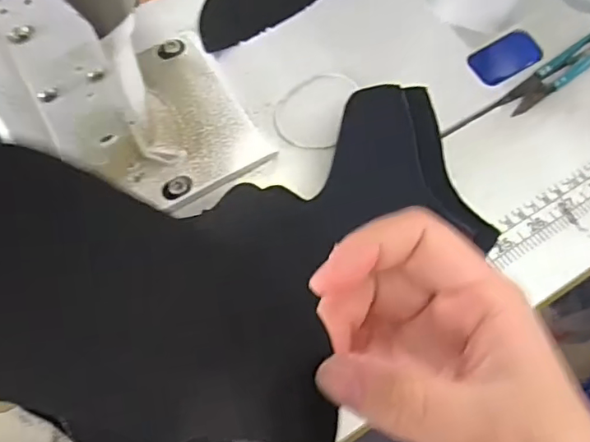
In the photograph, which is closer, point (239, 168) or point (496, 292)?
point (496, 292)

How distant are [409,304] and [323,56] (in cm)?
22.6

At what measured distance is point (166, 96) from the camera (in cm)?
34.5

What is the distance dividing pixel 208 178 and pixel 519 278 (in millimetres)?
185

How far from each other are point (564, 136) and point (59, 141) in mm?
300

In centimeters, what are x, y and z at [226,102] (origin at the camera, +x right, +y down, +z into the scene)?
(-4.2, -7.1, 34.8)

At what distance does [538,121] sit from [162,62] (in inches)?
9.51

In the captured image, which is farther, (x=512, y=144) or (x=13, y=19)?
(x=512, y=144)

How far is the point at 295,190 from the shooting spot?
31.8 centimetres

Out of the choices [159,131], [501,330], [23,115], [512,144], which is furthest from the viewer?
[512,144]

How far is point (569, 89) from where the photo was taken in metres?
0.381

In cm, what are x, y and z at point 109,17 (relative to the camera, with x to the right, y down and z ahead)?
(-7.0, -7.5, 21.7)

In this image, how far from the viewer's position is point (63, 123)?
0.242 m

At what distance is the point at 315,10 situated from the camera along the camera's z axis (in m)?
0.392

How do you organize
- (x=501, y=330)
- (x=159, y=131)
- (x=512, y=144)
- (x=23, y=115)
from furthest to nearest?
(x=512, y=144)
(x=159, y=131)
(x=23, y=115)
(x=501, y=330)

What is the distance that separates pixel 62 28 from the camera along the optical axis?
20.6cm

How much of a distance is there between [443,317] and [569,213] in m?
0.190

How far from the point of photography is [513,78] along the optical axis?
383mm

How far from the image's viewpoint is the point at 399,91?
1.084ft

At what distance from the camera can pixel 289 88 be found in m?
0.366

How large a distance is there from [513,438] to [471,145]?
236mm

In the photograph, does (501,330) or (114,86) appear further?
(114,86)

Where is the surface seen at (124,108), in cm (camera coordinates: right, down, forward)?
(-7.8, -5.1, 26.2)
